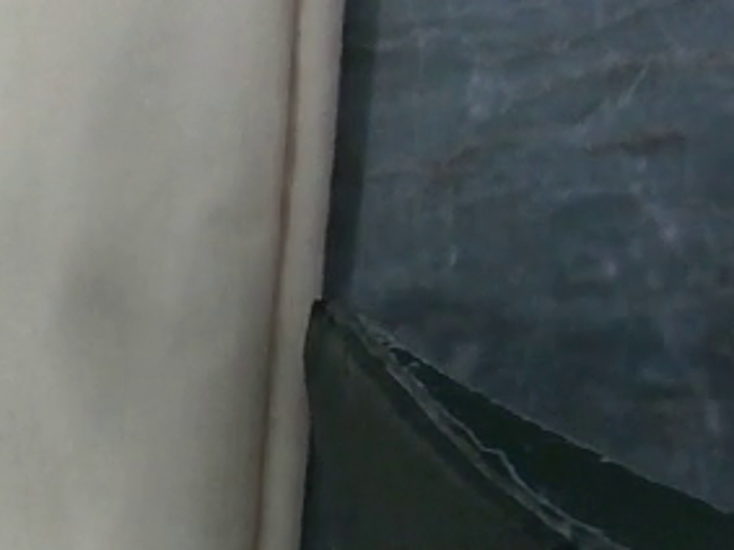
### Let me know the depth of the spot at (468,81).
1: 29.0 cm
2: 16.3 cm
2: 16.3 cm

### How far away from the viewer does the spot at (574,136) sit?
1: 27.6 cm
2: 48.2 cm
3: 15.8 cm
3: 15.8 cm

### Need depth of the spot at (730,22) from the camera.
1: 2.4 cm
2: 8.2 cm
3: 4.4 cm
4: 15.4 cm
4: 15.4 cm

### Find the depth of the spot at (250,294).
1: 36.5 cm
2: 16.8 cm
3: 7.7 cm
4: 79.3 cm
2: 16.8 cm

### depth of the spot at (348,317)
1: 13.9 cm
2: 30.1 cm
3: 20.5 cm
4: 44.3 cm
1: 13.9 cm

